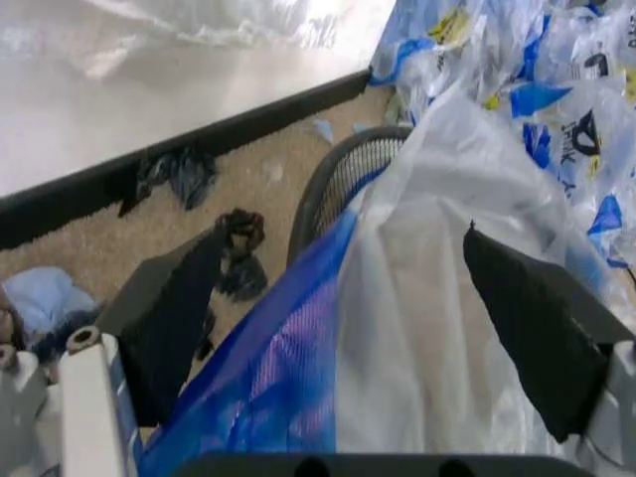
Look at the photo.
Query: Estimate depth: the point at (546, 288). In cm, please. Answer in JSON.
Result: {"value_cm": 8.8}
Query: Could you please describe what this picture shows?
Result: A gripper's two dark fingers are held above a carpeted floor scattered with plastic bags, beside a pale wall and a dark mesh basket partly covered by plastic.
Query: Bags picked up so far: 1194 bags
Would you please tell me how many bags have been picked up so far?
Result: 1194 bags
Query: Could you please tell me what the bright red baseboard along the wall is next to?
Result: The baseboard is black, not red; it's next to the carpet.
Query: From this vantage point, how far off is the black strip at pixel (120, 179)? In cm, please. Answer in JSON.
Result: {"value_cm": 38.5}
